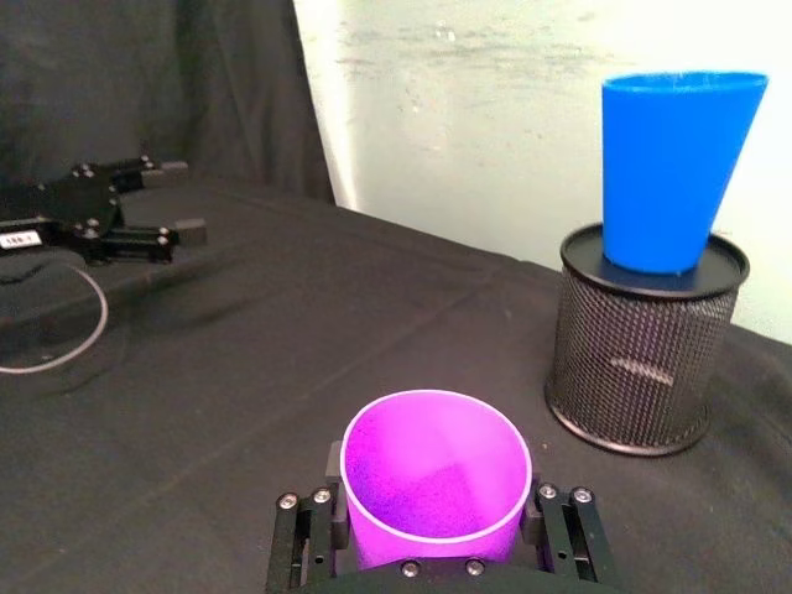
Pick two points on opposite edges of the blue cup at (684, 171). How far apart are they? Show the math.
Physical size ≈ 9.3 cm
Endpoints: (684, 72), (684, 270)
Size in pixels = 270 - 72 = 198 px
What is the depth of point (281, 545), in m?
0.122
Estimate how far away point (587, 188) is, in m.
0.682
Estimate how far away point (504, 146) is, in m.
0.749
